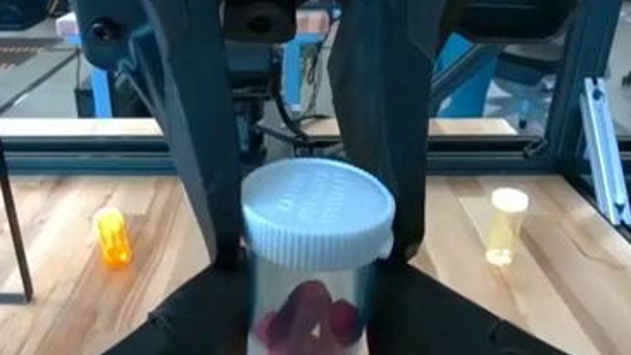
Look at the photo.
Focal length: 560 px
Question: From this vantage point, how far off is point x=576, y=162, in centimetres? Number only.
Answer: 64.4

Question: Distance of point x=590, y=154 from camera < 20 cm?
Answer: no

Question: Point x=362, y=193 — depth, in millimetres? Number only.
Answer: 102

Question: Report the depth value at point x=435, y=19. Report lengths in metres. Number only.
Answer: 0.109

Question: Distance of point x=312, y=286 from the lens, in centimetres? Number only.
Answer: 9.3

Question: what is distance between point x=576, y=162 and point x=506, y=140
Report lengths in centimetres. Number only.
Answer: 8.3

